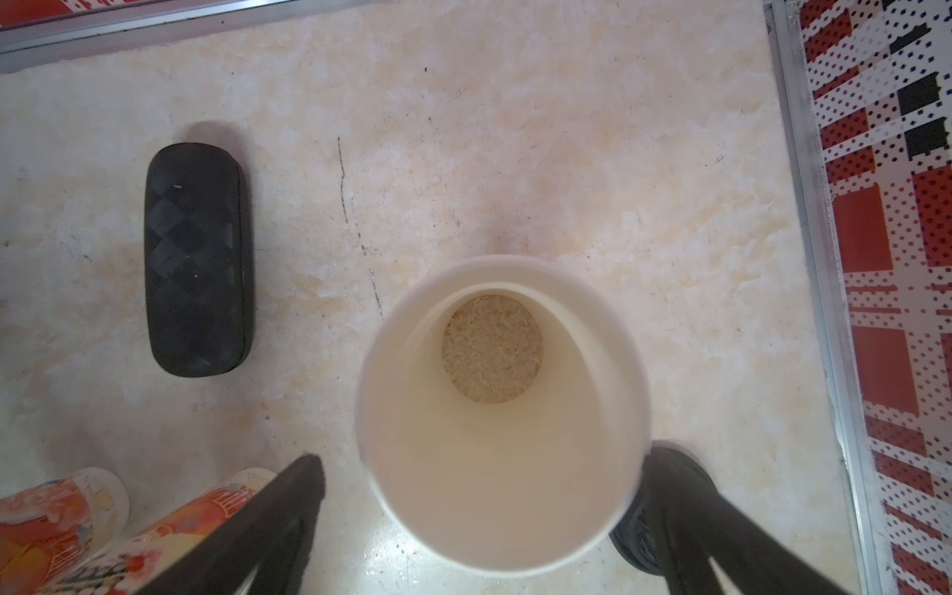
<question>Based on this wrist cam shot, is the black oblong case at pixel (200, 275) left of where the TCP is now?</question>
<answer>Yes.</answer>
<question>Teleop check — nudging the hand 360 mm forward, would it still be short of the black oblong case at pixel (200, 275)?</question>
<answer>No.</answer>
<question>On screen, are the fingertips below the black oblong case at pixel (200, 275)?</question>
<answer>Yes.</answer>
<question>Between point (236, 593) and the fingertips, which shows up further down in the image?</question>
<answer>Point (236, 593).</answer>
